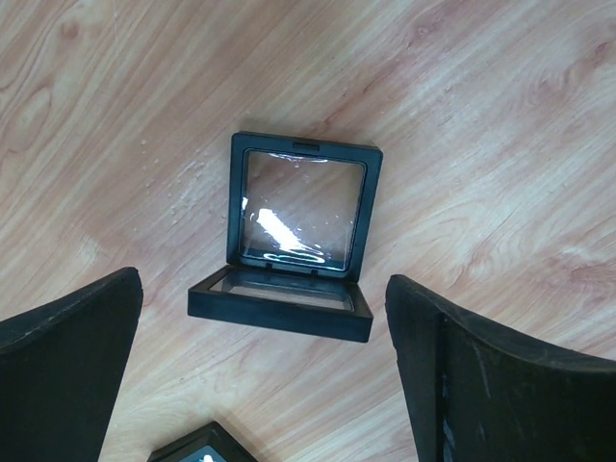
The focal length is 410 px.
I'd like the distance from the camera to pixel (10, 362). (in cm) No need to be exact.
~7 cm

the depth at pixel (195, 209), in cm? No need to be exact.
~21 cm

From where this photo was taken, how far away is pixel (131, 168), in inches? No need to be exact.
~8 in

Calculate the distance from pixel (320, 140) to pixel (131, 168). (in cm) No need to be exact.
~10 cm

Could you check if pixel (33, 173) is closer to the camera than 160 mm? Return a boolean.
false

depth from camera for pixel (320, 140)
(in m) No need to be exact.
~0.19 m

